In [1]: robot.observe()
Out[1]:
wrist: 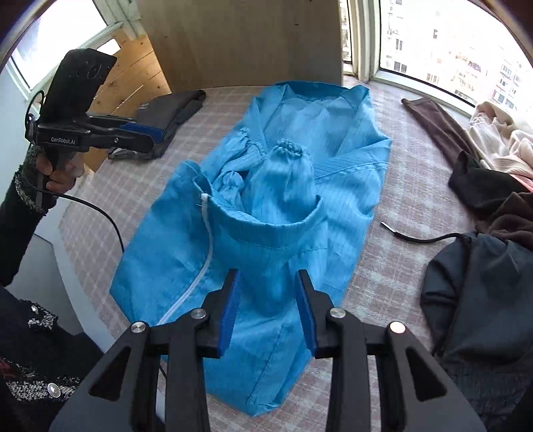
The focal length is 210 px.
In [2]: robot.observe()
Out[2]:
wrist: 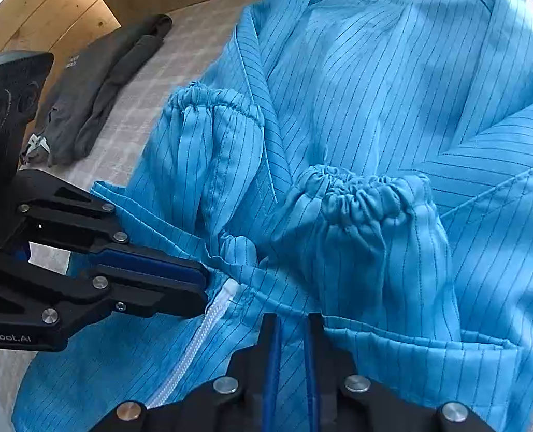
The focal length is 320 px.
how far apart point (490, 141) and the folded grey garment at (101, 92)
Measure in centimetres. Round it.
39 cm
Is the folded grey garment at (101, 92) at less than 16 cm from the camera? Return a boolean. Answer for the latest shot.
false
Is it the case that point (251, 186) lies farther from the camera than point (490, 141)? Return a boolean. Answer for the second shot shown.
true
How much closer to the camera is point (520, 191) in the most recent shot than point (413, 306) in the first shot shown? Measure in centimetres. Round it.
8 cm
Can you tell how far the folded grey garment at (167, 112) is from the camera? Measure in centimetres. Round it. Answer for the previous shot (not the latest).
41 cm
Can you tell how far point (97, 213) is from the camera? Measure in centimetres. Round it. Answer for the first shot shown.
37 cm
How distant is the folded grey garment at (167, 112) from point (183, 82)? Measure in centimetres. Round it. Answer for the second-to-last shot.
21 cm
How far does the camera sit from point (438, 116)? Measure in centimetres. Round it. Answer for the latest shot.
14 cm
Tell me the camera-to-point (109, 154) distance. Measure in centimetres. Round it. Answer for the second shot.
28 cm
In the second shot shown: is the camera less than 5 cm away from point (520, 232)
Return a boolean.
false
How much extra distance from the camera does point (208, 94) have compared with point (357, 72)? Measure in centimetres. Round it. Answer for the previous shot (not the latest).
11 cm
